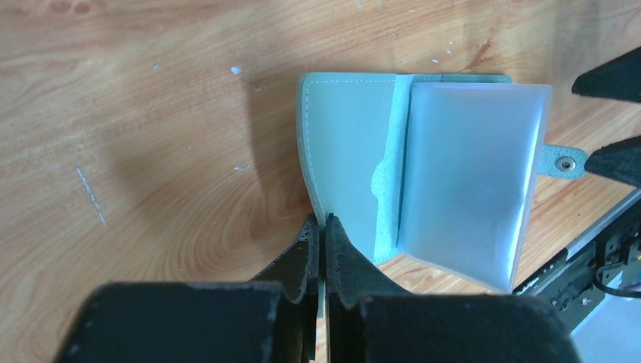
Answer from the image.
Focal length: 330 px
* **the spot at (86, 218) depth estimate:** 5 inches
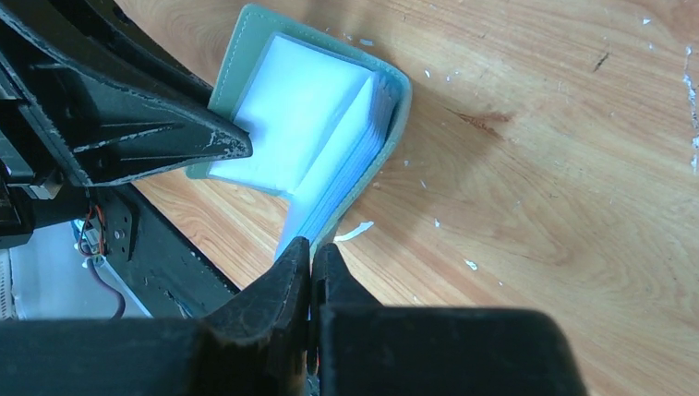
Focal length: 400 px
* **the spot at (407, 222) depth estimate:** 9 inches
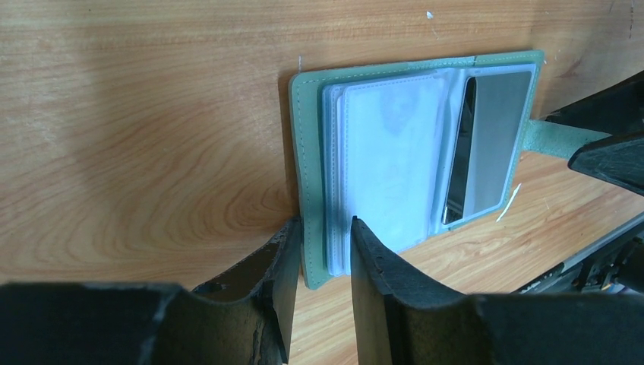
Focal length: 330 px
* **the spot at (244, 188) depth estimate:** 5 inches
